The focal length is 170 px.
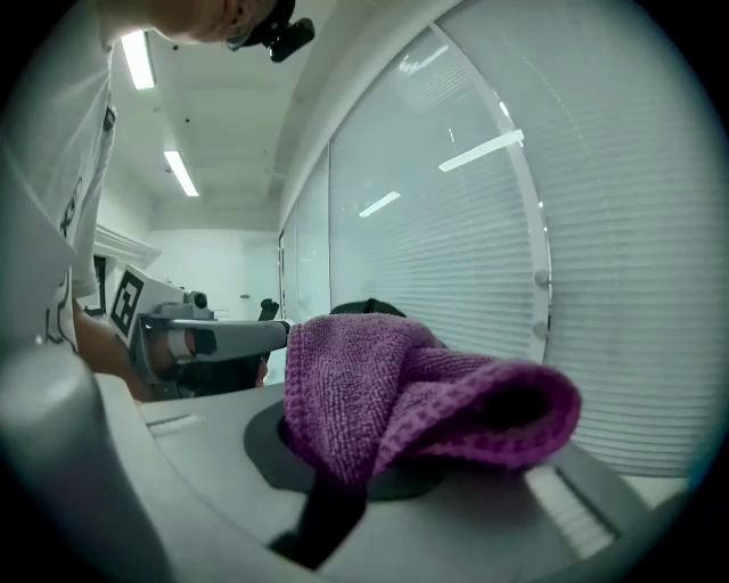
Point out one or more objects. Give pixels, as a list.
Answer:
- bunched purple cloth (399, 387)

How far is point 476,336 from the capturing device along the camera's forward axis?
417 mm

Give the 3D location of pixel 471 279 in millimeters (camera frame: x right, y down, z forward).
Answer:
(306, -13, 432)

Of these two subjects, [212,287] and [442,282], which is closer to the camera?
[442,282]

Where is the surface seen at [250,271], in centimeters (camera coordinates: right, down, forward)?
(-251.5, -28.5, 351.7)

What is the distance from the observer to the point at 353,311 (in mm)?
629

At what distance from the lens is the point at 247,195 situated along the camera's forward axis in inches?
134.77

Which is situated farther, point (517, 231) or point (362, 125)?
point (362, 125)

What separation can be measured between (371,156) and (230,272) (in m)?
3.891

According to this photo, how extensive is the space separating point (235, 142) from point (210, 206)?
6.244 feet

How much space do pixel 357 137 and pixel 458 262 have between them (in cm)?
99.5

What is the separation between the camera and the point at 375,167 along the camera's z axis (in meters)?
0.753

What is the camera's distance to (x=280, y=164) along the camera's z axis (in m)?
2.665

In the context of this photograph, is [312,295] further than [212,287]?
No

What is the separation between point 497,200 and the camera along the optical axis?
34.9 cm

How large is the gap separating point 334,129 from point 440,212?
50.55 inches

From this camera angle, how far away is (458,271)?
463 millimetres

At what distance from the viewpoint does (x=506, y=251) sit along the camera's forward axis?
346 millimetres
